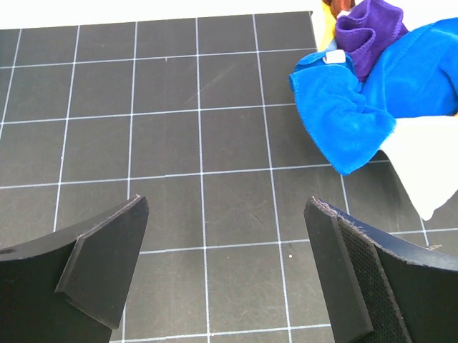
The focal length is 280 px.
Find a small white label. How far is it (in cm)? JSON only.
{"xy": [336, 56], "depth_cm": 32.9}
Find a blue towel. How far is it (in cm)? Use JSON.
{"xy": [348, 130], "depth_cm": 31.5}
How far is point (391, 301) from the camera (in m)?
0.07
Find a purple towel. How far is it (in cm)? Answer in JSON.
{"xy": [373, 26], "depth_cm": 35.2}
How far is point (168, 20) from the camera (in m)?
0.51
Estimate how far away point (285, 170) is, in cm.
42.4
